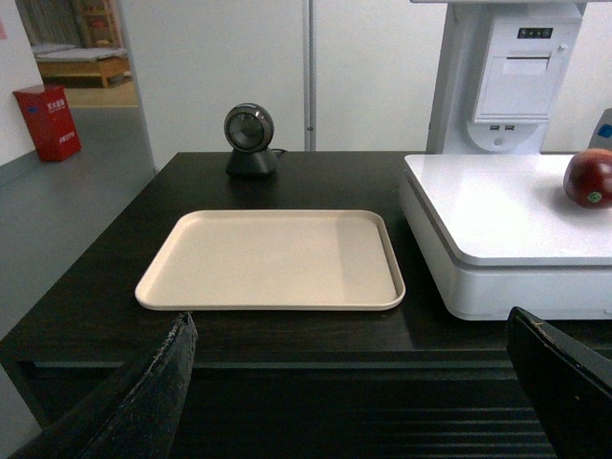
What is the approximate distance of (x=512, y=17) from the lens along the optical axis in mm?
526

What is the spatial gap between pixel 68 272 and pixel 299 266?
290 mm

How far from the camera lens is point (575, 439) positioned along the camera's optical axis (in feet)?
0.256

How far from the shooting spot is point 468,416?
1.316 feet

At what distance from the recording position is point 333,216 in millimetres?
587

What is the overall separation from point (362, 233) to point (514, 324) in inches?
17.72

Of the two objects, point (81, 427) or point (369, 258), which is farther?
point (369, 258)

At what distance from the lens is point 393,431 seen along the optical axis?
411 millimetres

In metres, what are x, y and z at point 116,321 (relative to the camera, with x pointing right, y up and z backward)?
(-0.211, -0.089, -0.404)

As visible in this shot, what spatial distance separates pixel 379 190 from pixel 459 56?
24.1cm

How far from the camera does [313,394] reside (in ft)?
1.255

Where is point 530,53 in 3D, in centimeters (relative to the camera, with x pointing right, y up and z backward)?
(30.5, 26.4, -54.6)

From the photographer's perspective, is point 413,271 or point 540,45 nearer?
point 413,271

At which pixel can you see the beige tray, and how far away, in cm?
[273,261], 49.3 cm

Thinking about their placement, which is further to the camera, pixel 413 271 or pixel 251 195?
pixel 251 195

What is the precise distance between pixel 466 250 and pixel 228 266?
283mm

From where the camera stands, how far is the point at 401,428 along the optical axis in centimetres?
40.8

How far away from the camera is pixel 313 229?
1.826 feet
